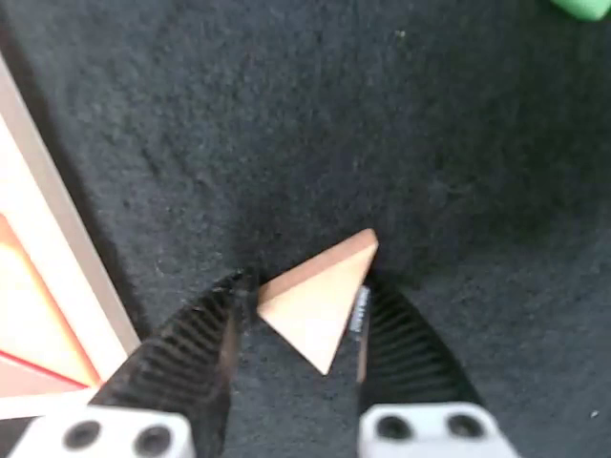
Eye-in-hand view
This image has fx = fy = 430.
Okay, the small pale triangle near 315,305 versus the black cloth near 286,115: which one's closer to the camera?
The black cloth, it seems.
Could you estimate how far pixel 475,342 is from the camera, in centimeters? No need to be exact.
Approximately 12 cm.
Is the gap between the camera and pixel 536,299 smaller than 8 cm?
Nope.
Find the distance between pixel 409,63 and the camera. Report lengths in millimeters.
Estimated at 83 mm.
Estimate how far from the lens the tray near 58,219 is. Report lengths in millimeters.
It's about 95 mm away.
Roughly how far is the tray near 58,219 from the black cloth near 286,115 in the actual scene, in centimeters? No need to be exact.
About 5 cm.
